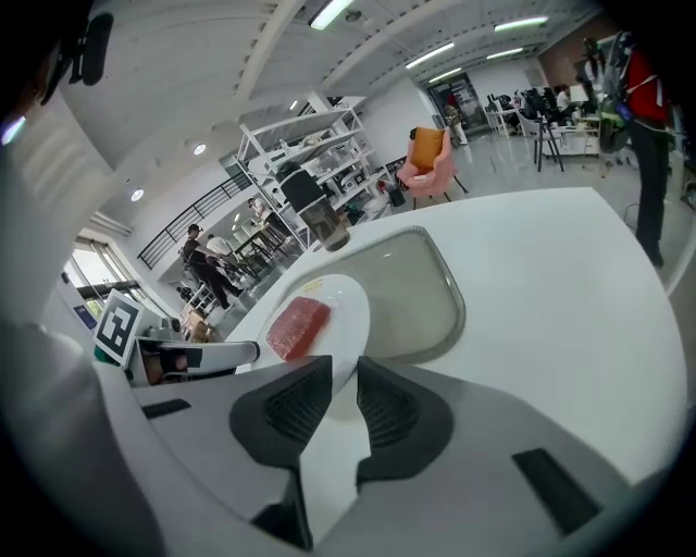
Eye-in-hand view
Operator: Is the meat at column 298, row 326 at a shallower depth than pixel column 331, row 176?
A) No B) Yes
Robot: B)
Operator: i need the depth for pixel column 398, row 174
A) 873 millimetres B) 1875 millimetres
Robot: B)
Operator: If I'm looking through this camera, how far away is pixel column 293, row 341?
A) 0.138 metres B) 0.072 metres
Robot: A)
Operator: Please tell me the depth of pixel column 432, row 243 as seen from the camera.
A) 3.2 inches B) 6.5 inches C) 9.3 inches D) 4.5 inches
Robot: C)
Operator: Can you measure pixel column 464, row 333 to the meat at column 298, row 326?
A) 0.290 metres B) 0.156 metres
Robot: B)
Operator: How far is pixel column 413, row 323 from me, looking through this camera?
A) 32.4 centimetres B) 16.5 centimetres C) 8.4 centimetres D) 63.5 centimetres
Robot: B)
